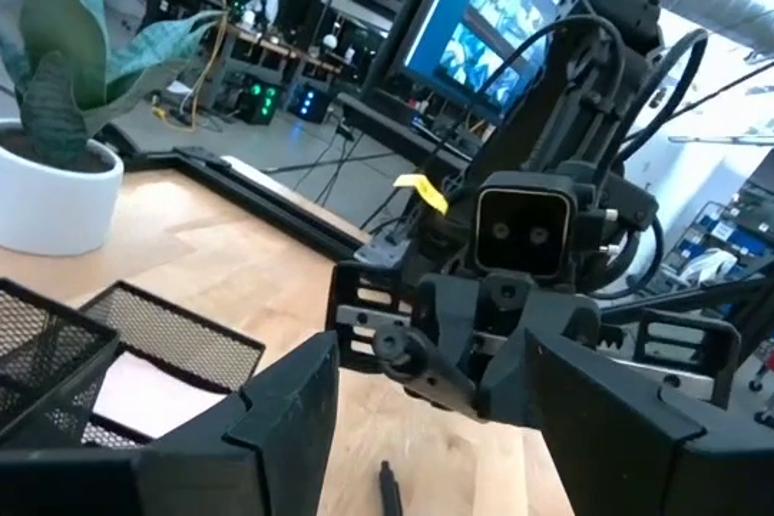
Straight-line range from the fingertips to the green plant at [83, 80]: 340 mm.
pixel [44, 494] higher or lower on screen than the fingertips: Lower.
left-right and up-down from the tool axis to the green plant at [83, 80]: 222 mm to the left, then 66 mm up.
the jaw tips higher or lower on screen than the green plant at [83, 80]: Lower.
